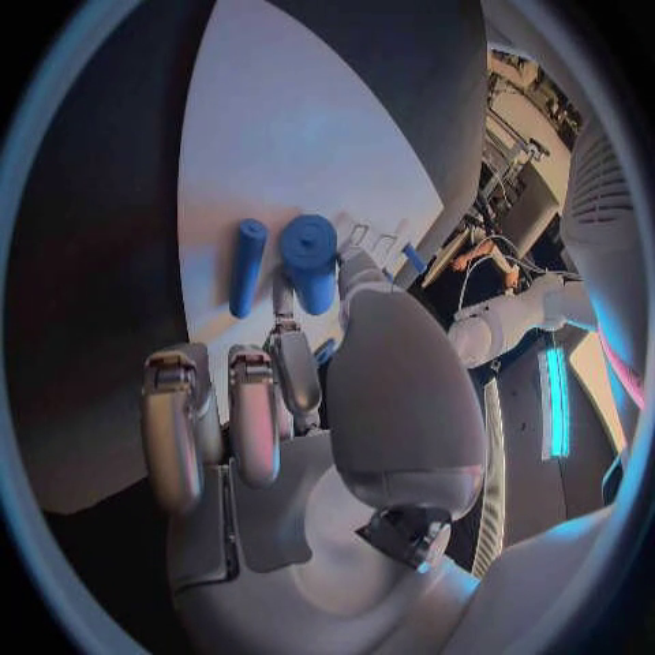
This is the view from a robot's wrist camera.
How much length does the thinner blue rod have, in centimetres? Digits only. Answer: 4.7
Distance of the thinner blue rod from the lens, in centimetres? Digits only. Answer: 8.3
